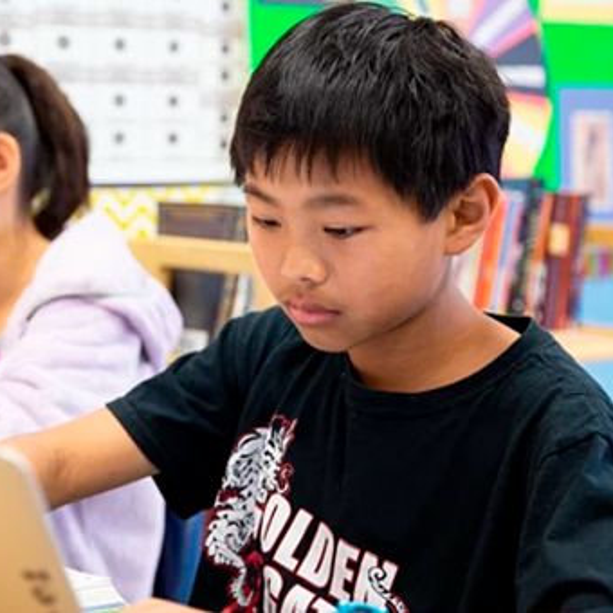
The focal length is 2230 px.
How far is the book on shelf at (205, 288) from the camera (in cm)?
236.0
